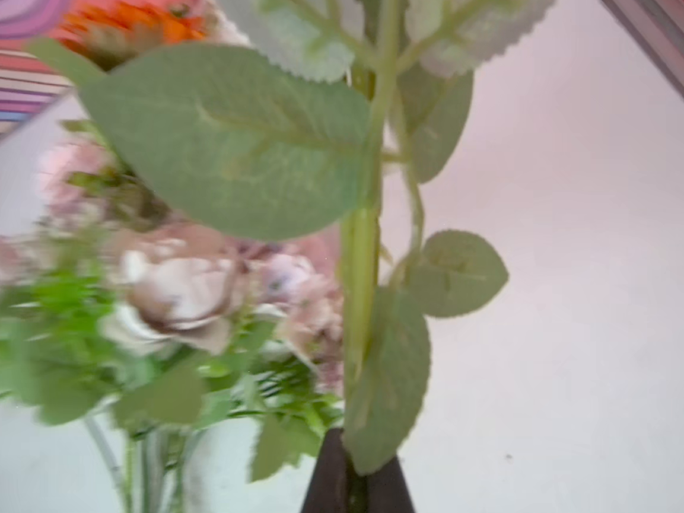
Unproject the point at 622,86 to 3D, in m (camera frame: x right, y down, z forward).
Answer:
(0.166, -0.094, 0.220)

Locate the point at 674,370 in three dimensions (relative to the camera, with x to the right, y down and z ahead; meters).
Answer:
(0.160, 0.051, 0.187)

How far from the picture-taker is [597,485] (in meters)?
0.191

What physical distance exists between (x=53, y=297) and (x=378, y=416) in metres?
0.161

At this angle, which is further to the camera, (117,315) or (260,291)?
(260,291)

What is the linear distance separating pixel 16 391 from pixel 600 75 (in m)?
0.335

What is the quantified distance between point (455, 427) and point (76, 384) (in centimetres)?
18.2

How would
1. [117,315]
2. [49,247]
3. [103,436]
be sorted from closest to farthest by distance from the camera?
[117,315]
[49,247]
[103,436]

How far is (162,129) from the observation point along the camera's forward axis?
0.220 feet

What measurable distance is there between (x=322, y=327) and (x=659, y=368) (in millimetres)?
167

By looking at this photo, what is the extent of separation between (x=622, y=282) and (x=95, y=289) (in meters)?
0.250

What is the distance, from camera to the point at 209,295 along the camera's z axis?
171mm

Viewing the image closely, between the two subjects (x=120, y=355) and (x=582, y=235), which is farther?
(x=582, y=235)

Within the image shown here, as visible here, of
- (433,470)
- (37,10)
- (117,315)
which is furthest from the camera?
(37,10)

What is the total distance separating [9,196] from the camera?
405 millimetres

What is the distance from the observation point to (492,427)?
21.1 centimetres

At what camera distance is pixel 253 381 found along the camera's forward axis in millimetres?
207

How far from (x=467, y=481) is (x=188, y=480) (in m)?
0.173

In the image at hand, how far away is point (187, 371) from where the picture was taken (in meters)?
0.181

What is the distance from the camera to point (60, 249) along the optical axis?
0.191m

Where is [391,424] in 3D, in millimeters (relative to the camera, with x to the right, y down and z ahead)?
(10, 31, 82)

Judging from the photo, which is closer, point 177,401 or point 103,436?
point 177,401

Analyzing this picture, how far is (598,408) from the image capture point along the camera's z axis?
7.71 inches
